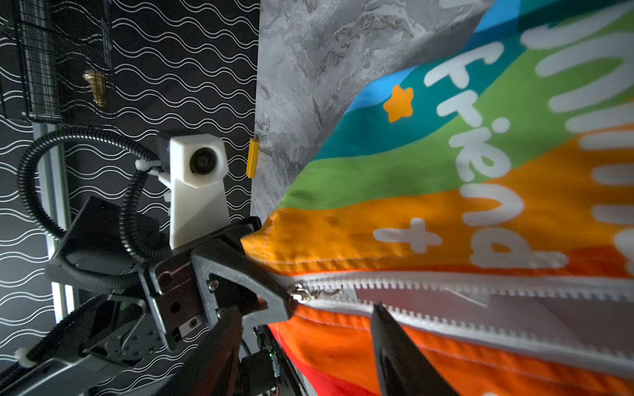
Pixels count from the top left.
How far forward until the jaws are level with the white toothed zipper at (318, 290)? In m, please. 0.023 metres.
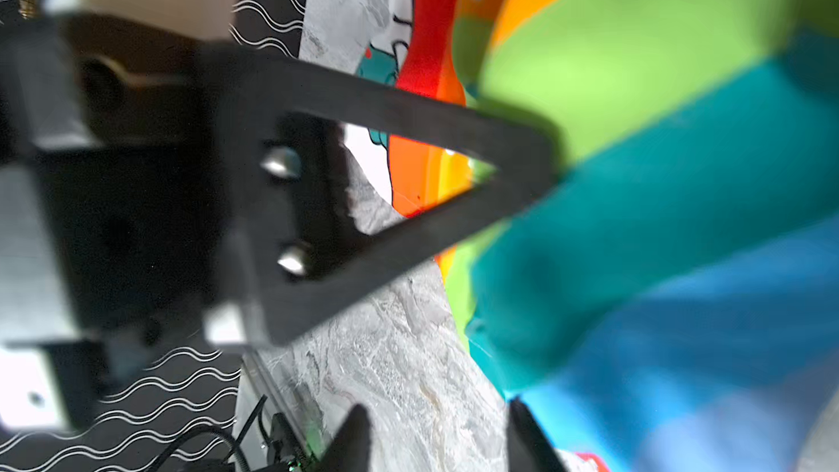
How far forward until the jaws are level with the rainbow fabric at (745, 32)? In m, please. 0.017 metres.
